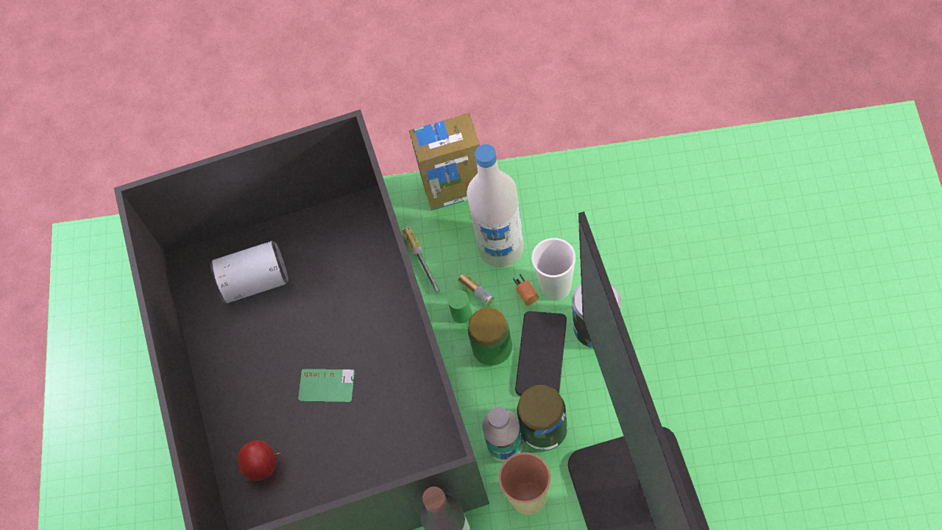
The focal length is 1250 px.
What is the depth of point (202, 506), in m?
1.782
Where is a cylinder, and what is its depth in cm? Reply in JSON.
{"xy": [459, 306], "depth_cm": 197.1}
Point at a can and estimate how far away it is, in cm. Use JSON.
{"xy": [249, 271], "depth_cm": 201.6}
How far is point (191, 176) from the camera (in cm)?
195.5
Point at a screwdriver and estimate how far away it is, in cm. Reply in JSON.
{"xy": [418, 252], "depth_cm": 206.9}
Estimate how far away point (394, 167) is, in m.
2.936
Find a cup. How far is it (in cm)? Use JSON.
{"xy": [554, 263], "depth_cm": 200.6}
